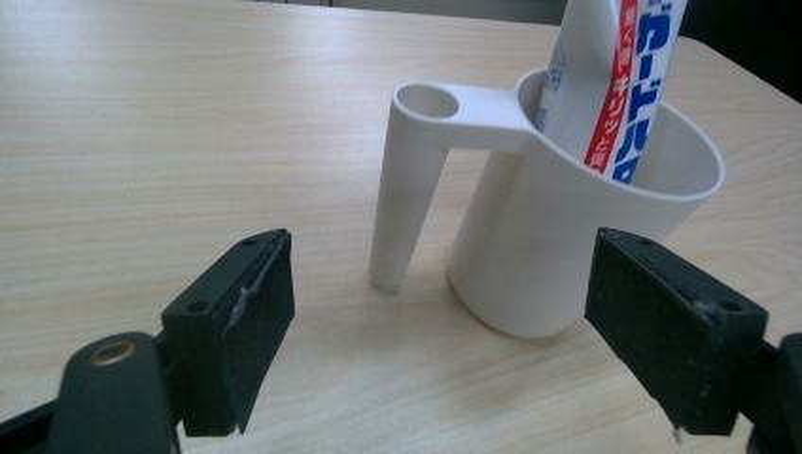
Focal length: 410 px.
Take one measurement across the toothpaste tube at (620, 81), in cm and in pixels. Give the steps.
True span ~ 3.9 cm
Endpoints: (550, 61), (661, 93)
Span in pixels = sqrt((661 - 550)**2 + (93 - 61)**2) = 116 px
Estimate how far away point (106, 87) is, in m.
0.256
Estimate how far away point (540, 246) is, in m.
0.148
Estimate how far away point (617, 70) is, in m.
0.124
